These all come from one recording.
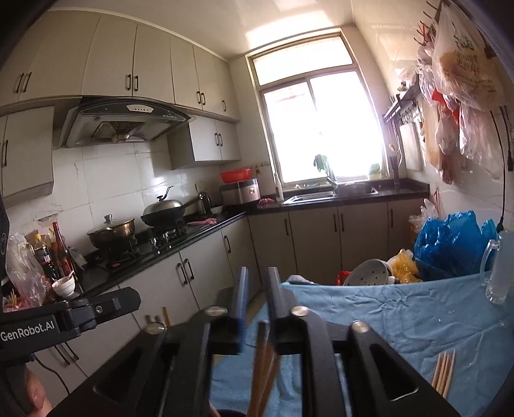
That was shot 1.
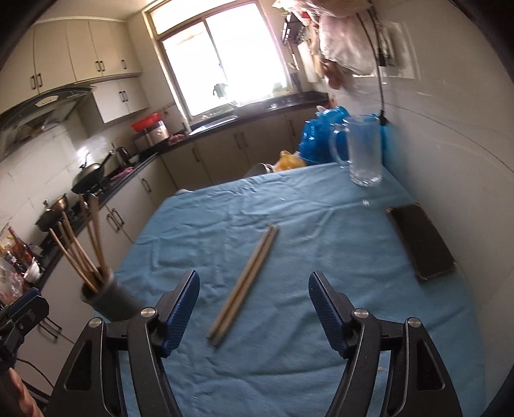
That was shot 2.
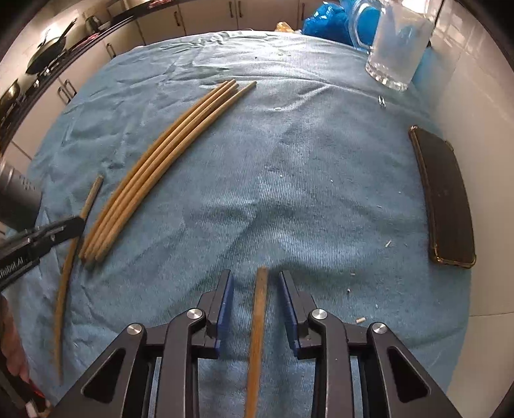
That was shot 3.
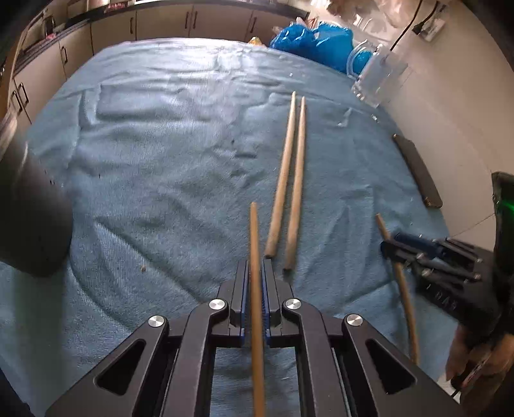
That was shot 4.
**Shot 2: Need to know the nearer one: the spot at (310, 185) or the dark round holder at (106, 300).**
The dark round holder at (106, 300)

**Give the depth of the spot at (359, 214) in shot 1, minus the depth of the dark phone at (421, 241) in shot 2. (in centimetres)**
98.6 centimetres

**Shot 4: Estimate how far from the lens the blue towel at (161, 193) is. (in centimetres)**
13.6 centimetres

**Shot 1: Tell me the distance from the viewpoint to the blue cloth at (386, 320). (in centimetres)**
29.4 centimetres

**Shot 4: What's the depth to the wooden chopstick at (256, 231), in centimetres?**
14.0 centimetres

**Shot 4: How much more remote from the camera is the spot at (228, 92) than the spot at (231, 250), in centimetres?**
7.9 centimetres

